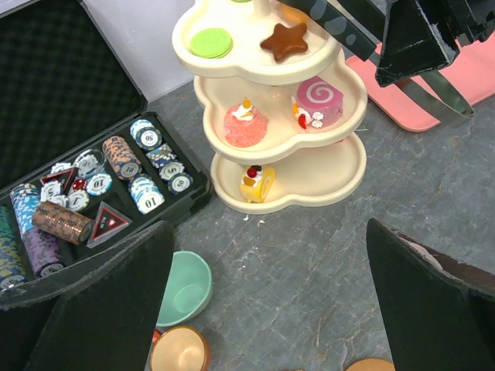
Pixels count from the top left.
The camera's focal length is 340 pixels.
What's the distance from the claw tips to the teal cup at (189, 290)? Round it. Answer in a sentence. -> That's about 35 cm.
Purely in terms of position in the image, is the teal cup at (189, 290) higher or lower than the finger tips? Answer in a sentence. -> In the image, the teal cup at (189, 290) appears lower than the finger tips.
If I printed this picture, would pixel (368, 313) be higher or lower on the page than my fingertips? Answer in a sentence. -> In the picture, pixel (368, 313) appears lower than the fingertips.
